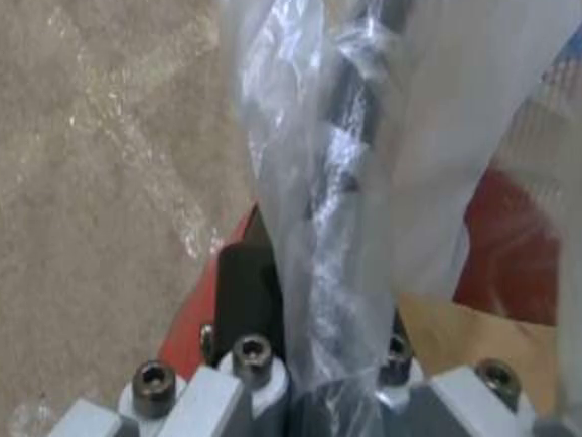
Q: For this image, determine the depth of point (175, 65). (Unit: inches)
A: Around 23.7 inches
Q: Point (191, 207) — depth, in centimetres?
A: Around 53.5 centimetres
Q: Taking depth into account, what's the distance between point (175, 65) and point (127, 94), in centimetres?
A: Around 7.3 centimetres
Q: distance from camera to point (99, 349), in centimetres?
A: Around 44.0 centimetres
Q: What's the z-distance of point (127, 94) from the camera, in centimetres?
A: Around 55.7 centimetres
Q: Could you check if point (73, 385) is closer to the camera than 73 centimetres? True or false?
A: True
